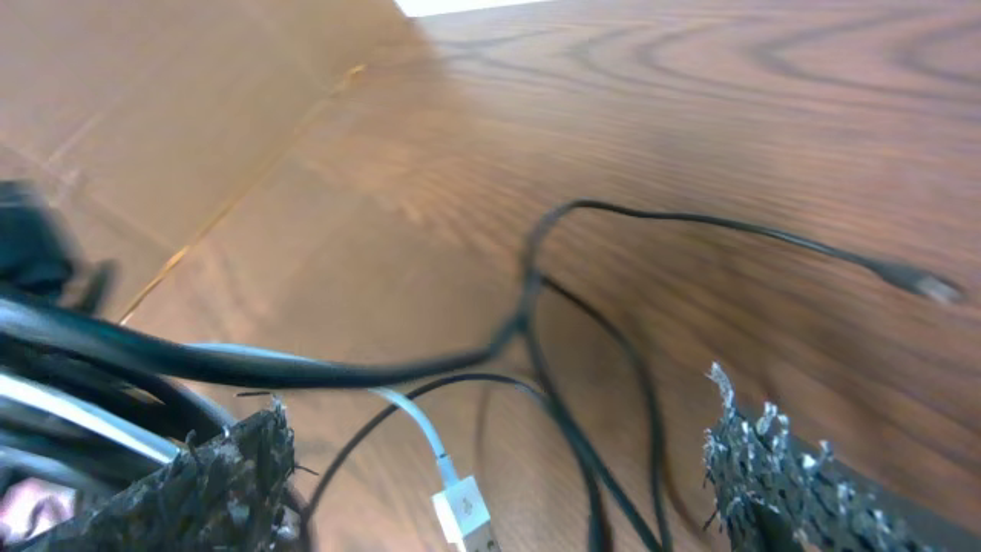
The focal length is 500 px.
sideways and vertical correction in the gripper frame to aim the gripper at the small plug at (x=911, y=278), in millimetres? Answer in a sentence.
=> It's 203 millimetres right and 29 millimetres down in the gripper's frame.
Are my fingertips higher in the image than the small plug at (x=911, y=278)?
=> No.
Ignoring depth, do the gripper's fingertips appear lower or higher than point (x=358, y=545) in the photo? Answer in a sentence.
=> In the photo, the gripper's fingertips appear higher than point (x=358, y=545).
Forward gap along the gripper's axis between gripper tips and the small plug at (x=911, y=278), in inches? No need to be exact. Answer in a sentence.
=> The approach-axis offset between the TCP and the small plug at (x=911, y=278) is 6 inches.
